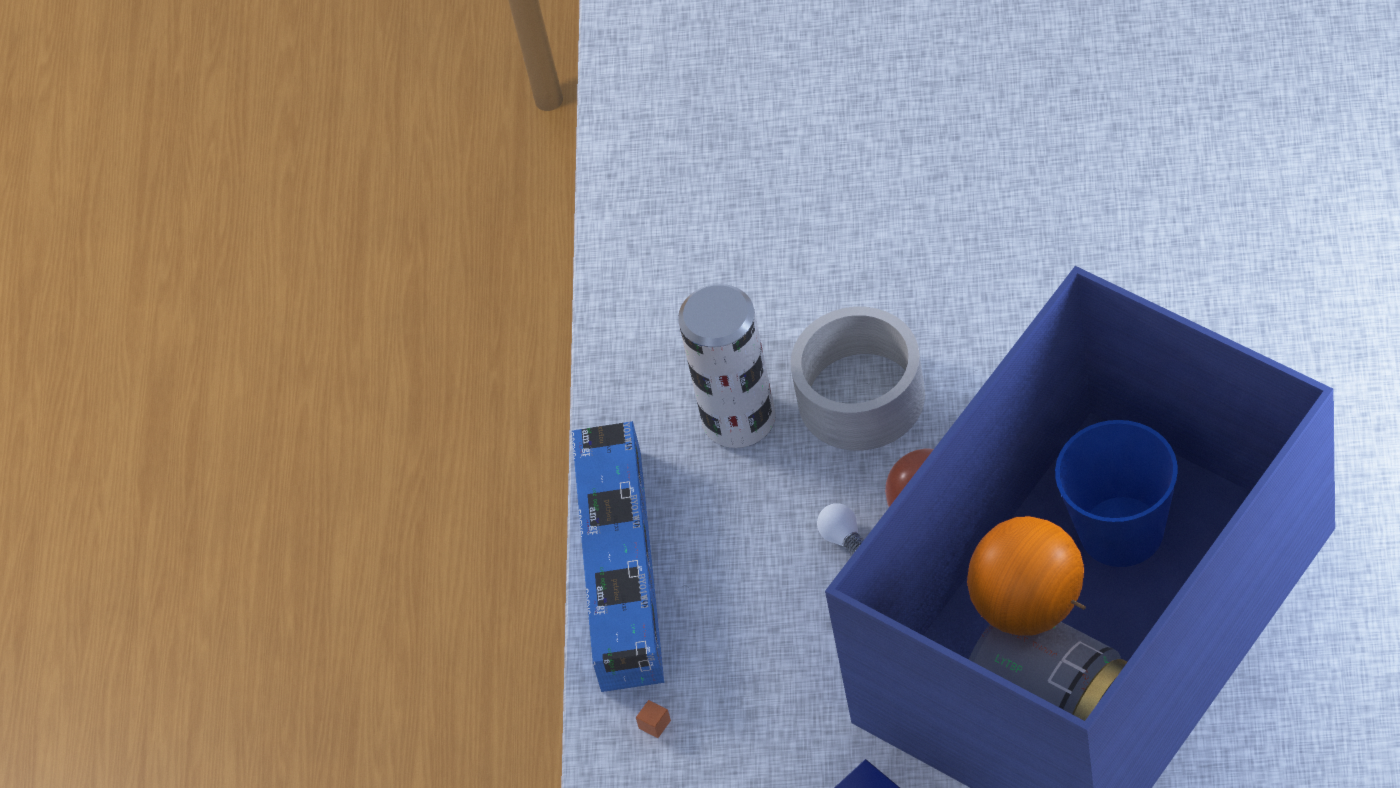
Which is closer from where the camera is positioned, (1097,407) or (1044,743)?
(1044,743)

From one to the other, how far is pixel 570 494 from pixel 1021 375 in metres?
0.358

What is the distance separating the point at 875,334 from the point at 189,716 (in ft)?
3.310

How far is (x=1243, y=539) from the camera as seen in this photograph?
2.722 metres

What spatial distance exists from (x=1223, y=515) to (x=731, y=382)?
35.2cm

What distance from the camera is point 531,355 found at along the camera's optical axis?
3.927 meters

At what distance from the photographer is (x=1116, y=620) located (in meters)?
2.860

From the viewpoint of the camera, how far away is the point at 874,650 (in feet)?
8.957

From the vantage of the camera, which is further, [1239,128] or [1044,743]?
[1239,128]

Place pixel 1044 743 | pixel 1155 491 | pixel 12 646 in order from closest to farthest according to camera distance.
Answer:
pixel 1044 743 < pixel 1155 491 < pixel 12 646

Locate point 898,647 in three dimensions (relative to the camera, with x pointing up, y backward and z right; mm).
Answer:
(-163, -2703, 128)

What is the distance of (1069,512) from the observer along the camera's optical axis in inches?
112.21

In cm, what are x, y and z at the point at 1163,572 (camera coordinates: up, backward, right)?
(-12.2, -287.7, 31.8)

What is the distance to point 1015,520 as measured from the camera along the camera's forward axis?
274.1 cm

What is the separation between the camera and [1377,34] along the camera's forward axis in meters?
3.122

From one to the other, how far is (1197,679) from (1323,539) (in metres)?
0.167

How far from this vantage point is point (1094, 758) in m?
2.660
